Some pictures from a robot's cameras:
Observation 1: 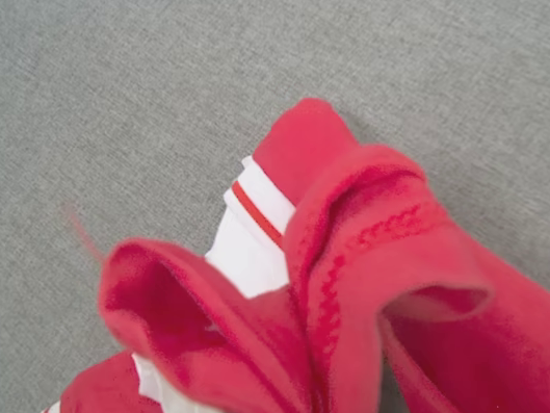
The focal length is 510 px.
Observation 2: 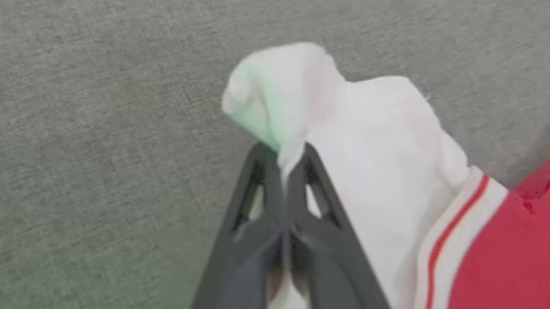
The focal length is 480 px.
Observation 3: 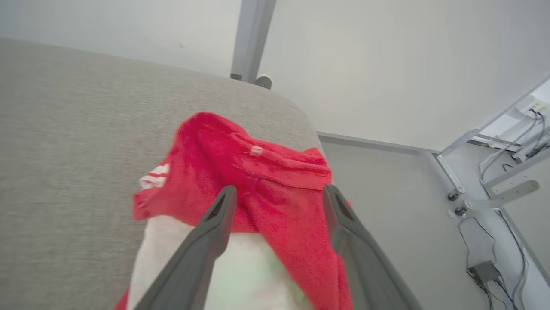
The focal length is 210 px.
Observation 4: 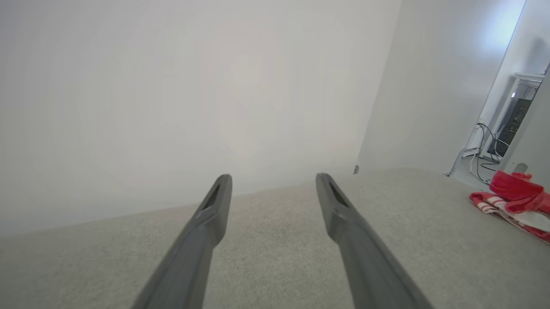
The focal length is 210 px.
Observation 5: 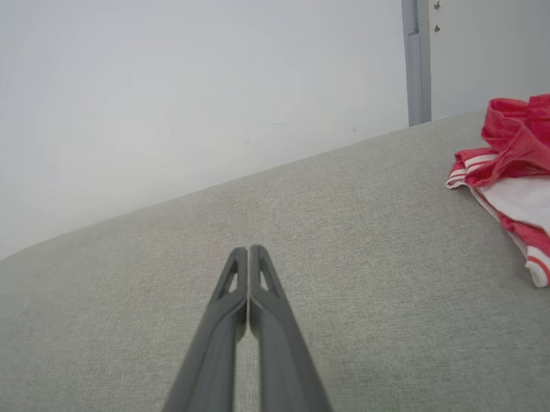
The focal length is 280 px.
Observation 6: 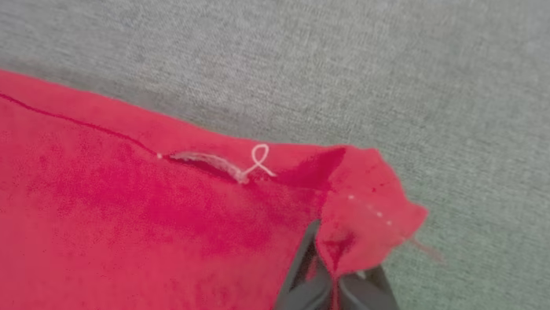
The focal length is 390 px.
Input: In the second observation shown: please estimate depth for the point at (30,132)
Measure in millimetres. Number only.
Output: 159
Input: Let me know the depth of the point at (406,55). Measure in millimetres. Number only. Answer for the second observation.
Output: 225
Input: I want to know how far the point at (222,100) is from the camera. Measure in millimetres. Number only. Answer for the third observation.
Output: 324
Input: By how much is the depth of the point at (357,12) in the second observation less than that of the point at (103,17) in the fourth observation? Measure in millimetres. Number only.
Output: 77
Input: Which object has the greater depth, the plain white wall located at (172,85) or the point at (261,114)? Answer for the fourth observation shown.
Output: point at (261,114)
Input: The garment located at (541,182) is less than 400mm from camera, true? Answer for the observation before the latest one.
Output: yes
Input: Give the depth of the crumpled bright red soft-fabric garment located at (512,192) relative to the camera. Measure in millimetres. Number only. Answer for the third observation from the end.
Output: 349
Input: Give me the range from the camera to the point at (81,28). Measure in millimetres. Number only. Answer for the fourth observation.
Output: 293
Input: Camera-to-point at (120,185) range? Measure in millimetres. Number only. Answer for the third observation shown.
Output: 192
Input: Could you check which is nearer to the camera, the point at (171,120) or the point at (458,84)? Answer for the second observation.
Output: point at (171,120)
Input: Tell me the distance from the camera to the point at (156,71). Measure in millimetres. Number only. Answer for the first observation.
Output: 233
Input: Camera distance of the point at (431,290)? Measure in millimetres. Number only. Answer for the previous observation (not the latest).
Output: 216
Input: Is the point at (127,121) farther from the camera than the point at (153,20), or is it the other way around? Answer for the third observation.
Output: point at (153,20)
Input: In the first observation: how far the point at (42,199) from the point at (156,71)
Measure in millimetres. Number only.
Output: 75
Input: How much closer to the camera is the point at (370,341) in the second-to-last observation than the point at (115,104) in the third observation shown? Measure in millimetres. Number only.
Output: 53
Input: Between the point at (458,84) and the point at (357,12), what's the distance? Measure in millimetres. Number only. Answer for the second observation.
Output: 61
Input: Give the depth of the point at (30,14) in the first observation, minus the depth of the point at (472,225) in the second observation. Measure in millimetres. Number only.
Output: 71
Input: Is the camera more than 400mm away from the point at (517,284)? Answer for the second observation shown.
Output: no
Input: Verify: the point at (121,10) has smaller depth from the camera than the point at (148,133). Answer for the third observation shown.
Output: no
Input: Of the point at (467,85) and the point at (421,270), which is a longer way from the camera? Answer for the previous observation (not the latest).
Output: point at (467,85)
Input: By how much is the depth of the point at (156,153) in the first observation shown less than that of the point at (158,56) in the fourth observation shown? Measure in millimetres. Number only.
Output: 134
